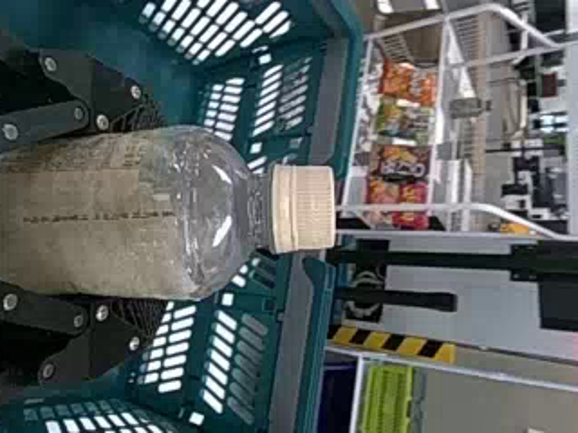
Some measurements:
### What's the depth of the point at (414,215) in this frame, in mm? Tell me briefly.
Seen from the camera, the point at (414,215) lies at a depth of 1358 mm.

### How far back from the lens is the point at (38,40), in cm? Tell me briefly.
The distance from the camera to the point at (38,40) is 39.7 cm.

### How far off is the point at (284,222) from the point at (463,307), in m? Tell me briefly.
Measured in 3D, the distance from the point at (463,307) to the point at (284,222) is 1.967 m.

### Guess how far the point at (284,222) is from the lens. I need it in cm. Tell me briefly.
The z-distance from the camera to the point at (284,222) is 14.0 cm.

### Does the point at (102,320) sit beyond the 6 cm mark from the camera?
yes

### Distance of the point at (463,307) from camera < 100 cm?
no

